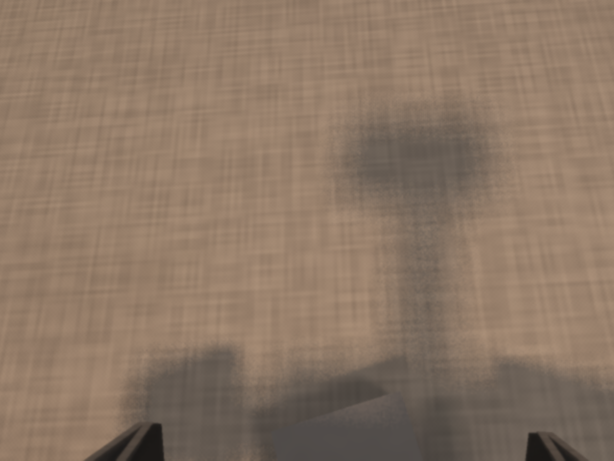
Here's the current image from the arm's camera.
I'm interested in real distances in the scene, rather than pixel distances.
direct distance the spot at pixel column 187, row 113–the spot at pixel column 535, row 312 ... 6 inches
line length the spot at pixel column 380, row 270 to the spot at pixel column 256, row 190 ... 2 inches
the spot at pixel column 535, row 312/the spot at pixel column 386, row 173 farther from lens ... the spot at pixel column 386, row 173
the spot at pixel column 46, row 286 camera range ... 8 inches
the spot at pixel column 187, row 113 distance from lens ... 9 inches
the spot at pixel column 219, row 84 / the spot at pixel column 386, row 173 distance ... 3 inches
